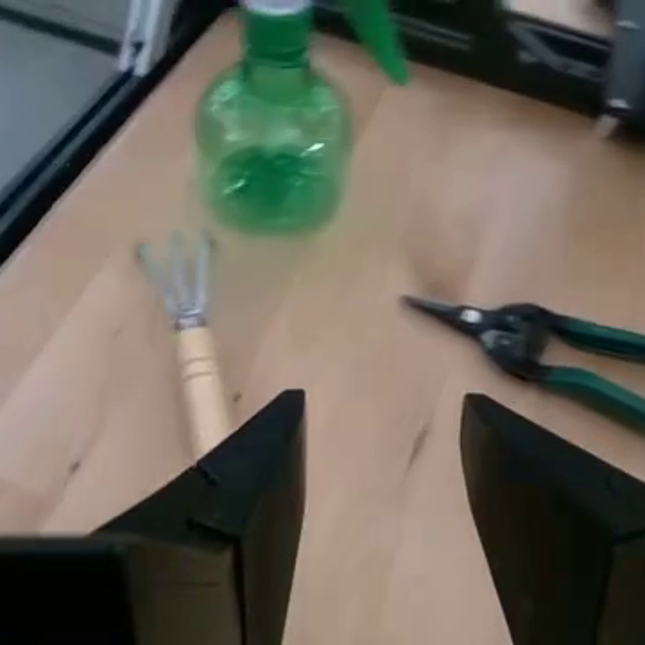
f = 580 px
Sorting the image centre and the wooden-handled mini rake at pixel <192, 341> by x ascending, which comes first, the centre or the object?
Answer: The object.
If a horizontal line swept down the image from its top edge, which would it touch first, the bright green spray bottle at pixel <271, 133> or the wooden-handled mini rake at pixel <192, 341>?
Answer: The bright green spray bottle.
Suppose a toy car drives from the wooden-handled mini rake at pixel <192, 341> straight to the photo's right side. Does it have to cross the middle of the photo?
Answer: Yes.
